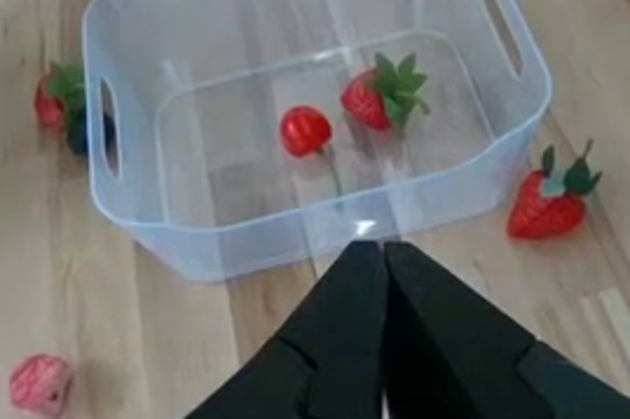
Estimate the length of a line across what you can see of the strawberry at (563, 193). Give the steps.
Actual size ≈ 2.9 cm
Opposite edges: (526, 178), (584, 202)
Size in pixels = √((584 - 526)² + (202 - 178)²) = 63 px
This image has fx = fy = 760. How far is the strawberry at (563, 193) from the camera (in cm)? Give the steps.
Depth = focal length × actual size / size in pixels = 760 × 2.9 / 63 = 35.0 cm
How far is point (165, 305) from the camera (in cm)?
36.2
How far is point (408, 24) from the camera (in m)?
0.434
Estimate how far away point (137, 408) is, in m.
0.336
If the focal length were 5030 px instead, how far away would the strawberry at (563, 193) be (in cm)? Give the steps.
Depth = focal length × actual size / size in pixels = 5030 × 2.9 / 63 = 231.5 cm
